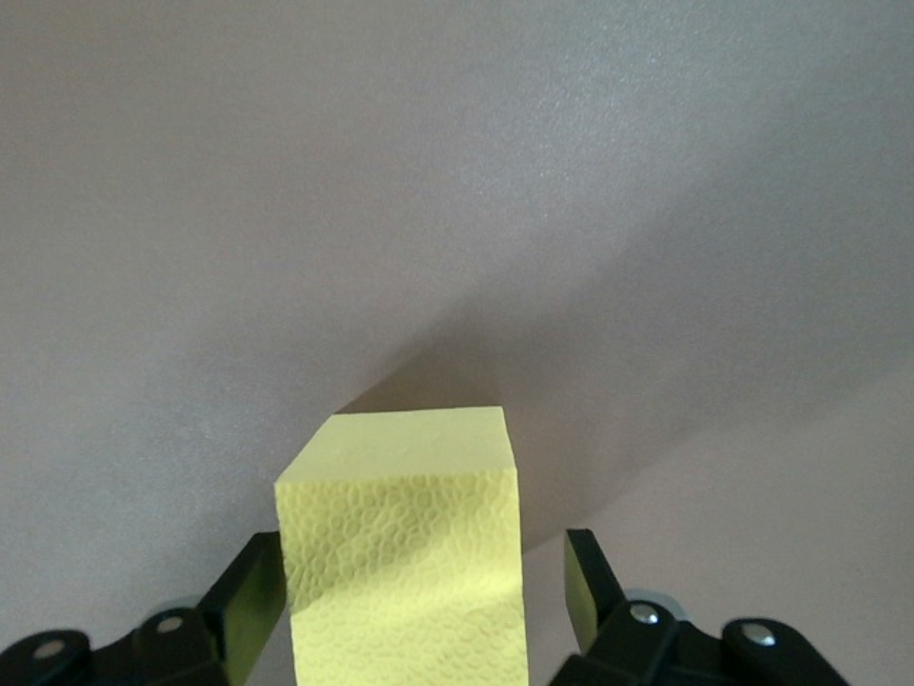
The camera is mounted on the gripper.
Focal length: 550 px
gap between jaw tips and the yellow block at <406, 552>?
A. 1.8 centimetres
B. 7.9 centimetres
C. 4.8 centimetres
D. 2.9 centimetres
D
